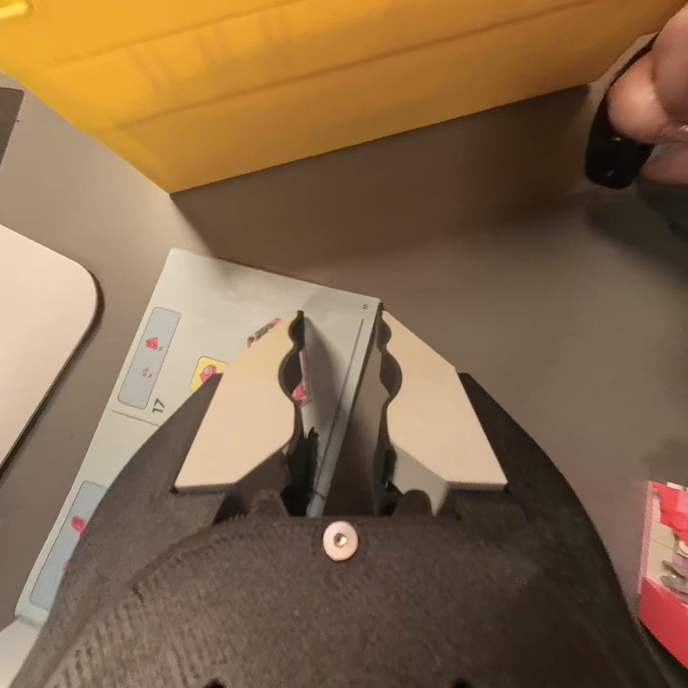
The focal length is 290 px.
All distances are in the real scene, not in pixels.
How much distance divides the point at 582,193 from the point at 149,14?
0.208 meters

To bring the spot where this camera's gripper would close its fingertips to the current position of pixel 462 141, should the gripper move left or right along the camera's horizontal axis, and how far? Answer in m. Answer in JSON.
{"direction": "right", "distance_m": 0.070}

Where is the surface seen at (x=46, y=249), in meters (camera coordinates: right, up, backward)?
(-0.174, 0.056, -0.169)

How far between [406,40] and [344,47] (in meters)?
0.027

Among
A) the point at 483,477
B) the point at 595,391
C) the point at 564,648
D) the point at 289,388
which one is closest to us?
the point at 564,648

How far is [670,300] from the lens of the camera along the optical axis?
0.148 meters

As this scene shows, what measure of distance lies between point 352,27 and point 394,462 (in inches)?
6.06

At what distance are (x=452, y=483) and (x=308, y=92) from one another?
0.540 feet

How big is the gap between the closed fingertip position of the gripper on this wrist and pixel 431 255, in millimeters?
60

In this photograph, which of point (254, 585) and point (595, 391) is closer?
point (254, 585)

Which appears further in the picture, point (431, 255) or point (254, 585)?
point (431, 255)

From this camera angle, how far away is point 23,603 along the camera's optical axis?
0.449 ft

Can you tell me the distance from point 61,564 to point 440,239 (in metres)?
0.253

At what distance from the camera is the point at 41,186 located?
18.2 cm

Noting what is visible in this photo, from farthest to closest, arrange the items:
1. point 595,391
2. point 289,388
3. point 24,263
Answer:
1. point 24,263
2. point 595,391
3. point 289,388

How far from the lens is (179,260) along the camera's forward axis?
16.7 cm

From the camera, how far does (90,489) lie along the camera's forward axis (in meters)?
0.146

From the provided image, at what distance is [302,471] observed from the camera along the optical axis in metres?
0.143

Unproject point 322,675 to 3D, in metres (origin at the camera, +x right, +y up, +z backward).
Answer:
(-0.003, -0.043, -0.037)

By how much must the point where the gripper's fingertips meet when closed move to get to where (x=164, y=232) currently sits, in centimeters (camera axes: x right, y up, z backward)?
(-10.7, 5.1, -1.9)

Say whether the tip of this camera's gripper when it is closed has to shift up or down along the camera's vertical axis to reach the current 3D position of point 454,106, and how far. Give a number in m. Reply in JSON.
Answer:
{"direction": "up", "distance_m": 0.118}

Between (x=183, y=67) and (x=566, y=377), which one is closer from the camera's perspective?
(x=183, y=67)

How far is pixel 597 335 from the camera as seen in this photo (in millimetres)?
148

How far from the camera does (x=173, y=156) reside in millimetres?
148

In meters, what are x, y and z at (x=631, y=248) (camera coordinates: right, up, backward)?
(0.154, 0.051, -0.154)

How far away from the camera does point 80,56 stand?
0.097m

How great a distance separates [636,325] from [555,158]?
0.102m
